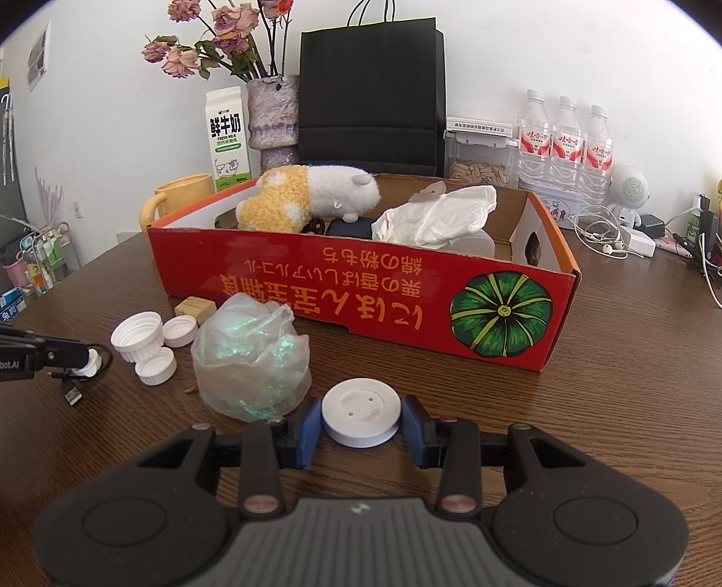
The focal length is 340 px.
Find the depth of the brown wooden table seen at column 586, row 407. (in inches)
6.5 in

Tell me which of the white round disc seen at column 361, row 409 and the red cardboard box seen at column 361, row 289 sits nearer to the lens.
The white round disc

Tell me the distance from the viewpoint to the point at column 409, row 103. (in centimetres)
44.2 cm

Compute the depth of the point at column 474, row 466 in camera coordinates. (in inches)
2.7 in

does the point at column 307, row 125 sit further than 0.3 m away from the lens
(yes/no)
Yes

